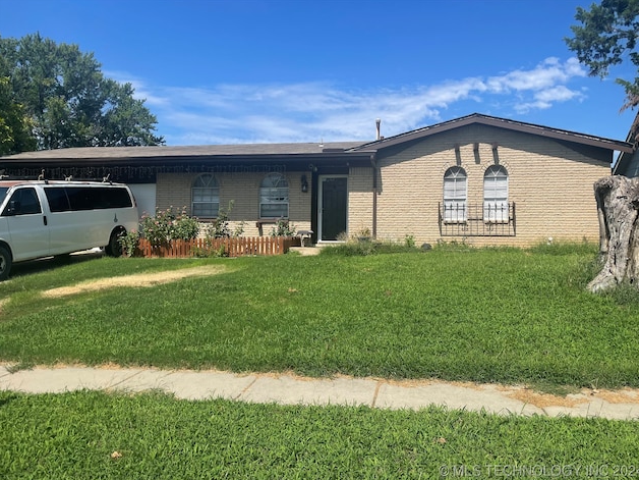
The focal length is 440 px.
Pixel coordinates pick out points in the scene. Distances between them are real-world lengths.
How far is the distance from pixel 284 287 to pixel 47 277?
566 centimetres

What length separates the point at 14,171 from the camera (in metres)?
16.9

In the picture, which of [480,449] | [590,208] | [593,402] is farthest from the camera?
[590,208]

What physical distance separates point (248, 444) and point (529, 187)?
1262cm

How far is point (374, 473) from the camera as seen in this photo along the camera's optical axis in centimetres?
253

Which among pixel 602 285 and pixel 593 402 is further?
pixel 602 285

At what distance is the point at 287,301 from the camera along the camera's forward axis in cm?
660

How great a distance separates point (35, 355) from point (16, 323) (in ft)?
4.99

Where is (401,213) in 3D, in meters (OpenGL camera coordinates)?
(2.59, 0.84, -13.97)

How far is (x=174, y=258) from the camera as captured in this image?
1259cm

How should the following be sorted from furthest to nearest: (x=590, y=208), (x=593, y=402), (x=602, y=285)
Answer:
(x=590, y=208) → (x=602, y=285) → (x=593, y=402)

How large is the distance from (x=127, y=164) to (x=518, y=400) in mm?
14911

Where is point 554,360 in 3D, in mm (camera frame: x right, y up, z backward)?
(2239, -1145, -4207)

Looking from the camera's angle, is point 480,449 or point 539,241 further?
point 539,241

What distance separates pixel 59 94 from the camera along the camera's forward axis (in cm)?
4119

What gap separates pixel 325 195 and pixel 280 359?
10999 millimetres

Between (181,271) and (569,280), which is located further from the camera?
(181,271)

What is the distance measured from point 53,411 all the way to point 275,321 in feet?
8.59

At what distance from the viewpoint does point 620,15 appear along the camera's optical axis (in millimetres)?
19323

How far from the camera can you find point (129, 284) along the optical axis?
8399 millimetres

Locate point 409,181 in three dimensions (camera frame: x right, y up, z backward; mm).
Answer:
(2843, 1833, -13942)

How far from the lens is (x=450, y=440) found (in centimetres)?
287

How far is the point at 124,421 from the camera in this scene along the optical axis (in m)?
3.26
